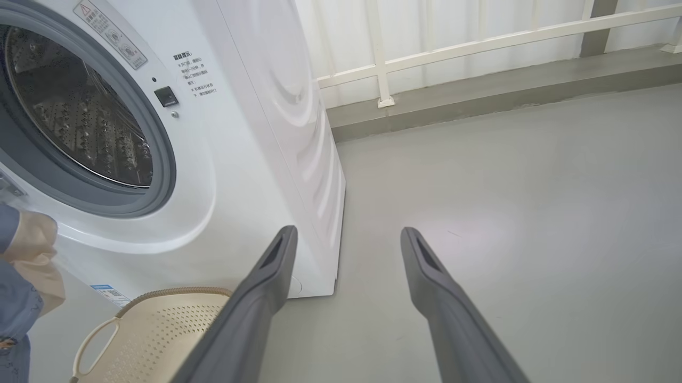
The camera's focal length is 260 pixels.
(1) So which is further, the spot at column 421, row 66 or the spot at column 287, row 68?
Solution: spot at column 421, row 66
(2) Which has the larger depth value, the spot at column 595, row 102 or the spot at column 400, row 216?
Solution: spot at column 595, row 102
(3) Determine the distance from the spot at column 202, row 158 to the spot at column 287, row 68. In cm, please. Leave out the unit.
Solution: 21.9
